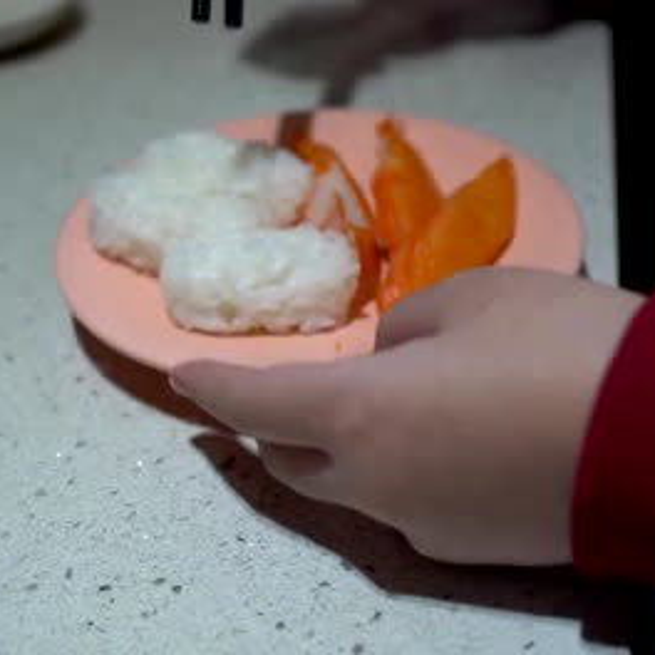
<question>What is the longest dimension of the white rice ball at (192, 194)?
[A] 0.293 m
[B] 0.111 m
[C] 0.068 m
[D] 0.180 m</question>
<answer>C</answer>
